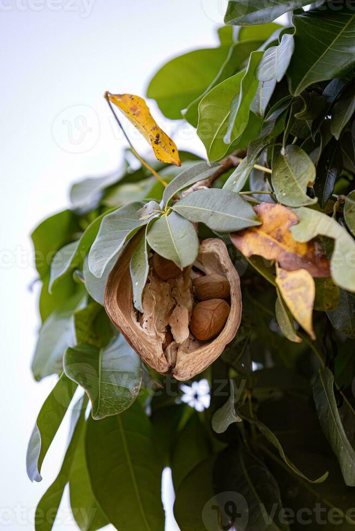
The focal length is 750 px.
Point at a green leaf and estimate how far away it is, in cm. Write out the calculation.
Location: (48, 425)
Endpoints: (28, 476), (66, 377)
Apparent span = sqrt((66 - 28)^2 + (476 - 377)^2) = 106 px
Actual span ≈ 7.8 cm
Distance from the camera = focal length * actual span / apparent span = 750 * 7.8 / 106 = 55.2 cm
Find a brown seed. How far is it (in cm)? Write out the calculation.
Location: (209, 318)
Endpoints: (195, 336), (223, 300)
Apparent span = sqrt((223 - 195)^2 + (336 - 300)^2) = 46 px
Actual span ≈ 3.1 cm
Distance from the camera = focal length * actual span / apparent span = 750 * 3.1 / 46 = 50.5 cm
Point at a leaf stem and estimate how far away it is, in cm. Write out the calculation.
Location: (131, 146)
Endpoints: (104, 95), (165, 187)
Apparent span = sqrt((165 - 104)^2 + (187 - 95)^2) = 110 px
Actual span ≈ 8.3 cm
Distance from the camera = focal length * actual span / apparent span = 750 * 8.3 / 110 = 56.6 cm
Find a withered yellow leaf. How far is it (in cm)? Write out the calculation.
Location: (280, 241)
Endpoints: (248, 227), (329, 271)
Apparent span = sqrt((329 - 248)^2 + (271 - 227)^2) = 92 px
Actual span ≈ 5.6 cm
Distance from the camera = focal length * actual span / apparent span = 750 * 5.6 / 92 = 45.7 cm
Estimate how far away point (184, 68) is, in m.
0.71
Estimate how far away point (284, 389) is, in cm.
70.2
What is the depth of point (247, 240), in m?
0.47
